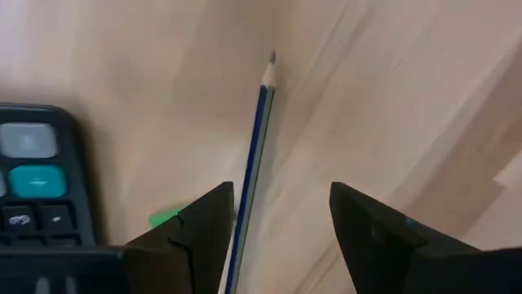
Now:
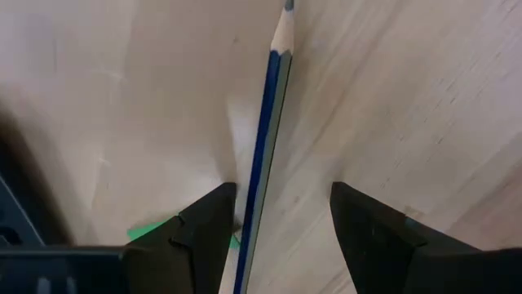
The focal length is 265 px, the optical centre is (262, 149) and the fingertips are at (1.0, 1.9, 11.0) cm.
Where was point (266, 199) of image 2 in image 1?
[255, 194]
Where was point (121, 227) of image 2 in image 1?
[146, 211]
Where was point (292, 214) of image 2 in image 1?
[279, 201]
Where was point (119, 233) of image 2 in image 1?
[143, 216]
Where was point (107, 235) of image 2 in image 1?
[134, 219]
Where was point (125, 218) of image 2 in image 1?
[150, 204]
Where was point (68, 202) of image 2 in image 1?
[113, 189]
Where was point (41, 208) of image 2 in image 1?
[90, 193]
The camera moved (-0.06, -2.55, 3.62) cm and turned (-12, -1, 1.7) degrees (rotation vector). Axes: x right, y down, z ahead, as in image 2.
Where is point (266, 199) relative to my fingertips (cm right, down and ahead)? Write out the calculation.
In image 1: (255, 194)
Lens distortion: small
Corrected for the turn = (255, 194) rotated by (12, 1, -1.7) degrees = (260, 138)
Parallax in y = 138 - 199 = -61 px
Pixels from centre = 138 - 149 = -11 px
Depth = (focal length * move down - pixels from centre * move ahead) / parallax = (265 * (-2.55) - (-11) * 3.62) / (-61) = (-675.75 - (-39.82)) / (-61) = -635.93 / (-61) = 10.4 cm
Right of the camera = (x - centre x) * depth / focal length = (266 - 262) * 10.4 / 265 = 0.2 cm
Down from the camera = (y - centre y) * depth / focal length = (199 - 149) * 10.4 / 265 = 2.0 cm
From the fingertips = (right, down, depth) - fingertips = (0.2, 2.0, 10.4) - (1.0, 1.9, 11.0) = (-0.8, 0.1, -0.6) cm
Between the fingers? yes
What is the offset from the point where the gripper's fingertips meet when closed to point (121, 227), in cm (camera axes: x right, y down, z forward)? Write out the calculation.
In image 1: (146, 211)
Lens distortion: small
Corrected for the turn = (146, 211) rotated by (12, 1, -1.7) degrees = (156, 157)
Parallax in y = 157 - 227 = -70 px
Pixels from centre = 157 - 149 = 8 px
Depth = (focal length * move down - pixels from centre * move ahead) / parallax = (265 * (-2.55) - 8 * 3.62) / (-70) = (-675.75 - 28.96) / (-70) = -704.71 / (-70) = 10.1 cm
Right of the camera = (x - centre x) * depth / focal length = (121 - 262) * 10.1 / 265 = -5.4 cm
Down from the camera = (y - centre y) * depth / focal length = (227 - 149) * 10.1 / 265 = 3.0 cm
From the fingertips = (right, down, depth) - fingertips = (-5.4, 3.0, 10.1) - (1.0, 1.9, 11.0) = (-6.4, 1.1, -0.9) cm
Between the fingers? no
